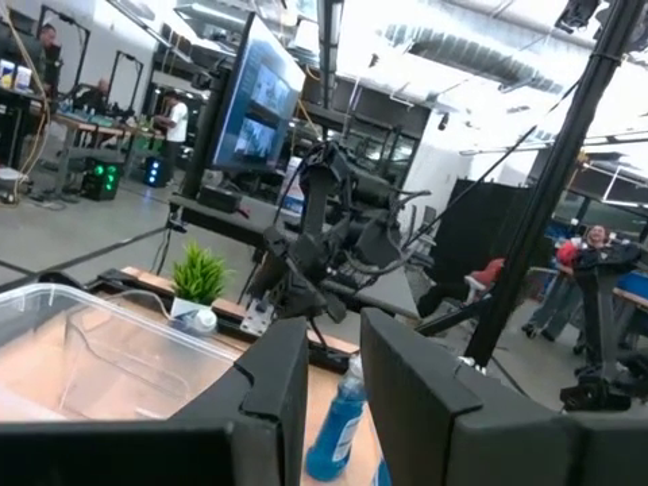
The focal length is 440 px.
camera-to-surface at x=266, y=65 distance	1.36 m
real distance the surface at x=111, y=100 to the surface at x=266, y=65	4.73 m
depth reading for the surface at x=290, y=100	1.74 m
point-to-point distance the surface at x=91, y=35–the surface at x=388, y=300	5.41 m
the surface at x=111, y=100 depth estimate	5.21 m
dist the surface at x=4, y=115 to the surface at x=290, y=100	4.03 m
